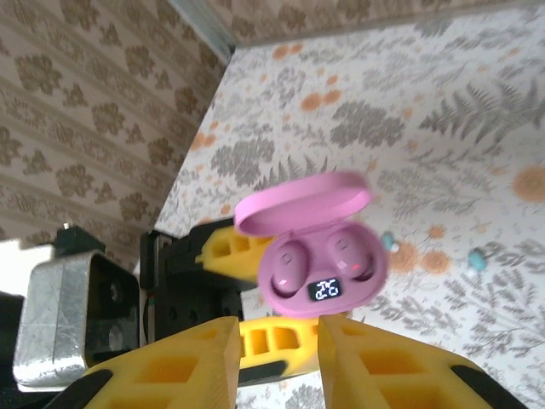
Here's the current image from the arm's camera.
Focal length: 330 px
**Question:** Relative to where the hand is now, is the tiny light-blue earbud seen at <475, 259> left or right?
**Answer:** right

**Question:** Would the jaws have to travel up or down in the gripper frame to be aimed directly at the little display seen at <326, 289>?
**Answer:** down

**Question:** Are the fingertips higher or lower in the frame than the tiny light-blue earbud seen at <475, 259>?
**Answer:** lower

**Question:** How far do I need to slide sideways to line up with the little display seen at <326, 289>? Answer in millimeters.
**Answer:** right 21 millimeters

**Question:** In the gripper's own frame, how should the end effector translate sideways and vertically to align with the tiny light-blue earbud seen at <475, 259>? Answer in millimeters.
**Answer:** right 227 millimeters; down 142 millimeters

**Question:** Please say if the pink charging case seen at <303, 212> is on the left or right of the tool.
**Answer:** right

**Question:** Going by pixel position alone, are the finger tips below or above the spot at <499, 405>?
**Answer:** above

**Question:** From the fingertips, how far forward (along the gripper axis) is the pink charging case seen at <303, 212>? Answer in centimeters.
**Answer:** 6.7 centimeters

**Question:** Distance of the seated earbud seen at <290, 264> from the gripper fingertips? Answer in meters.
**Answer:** 0.054 meters

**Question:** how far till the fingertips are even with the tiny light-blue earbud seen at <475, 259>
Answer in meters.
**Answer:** 0.240 meters

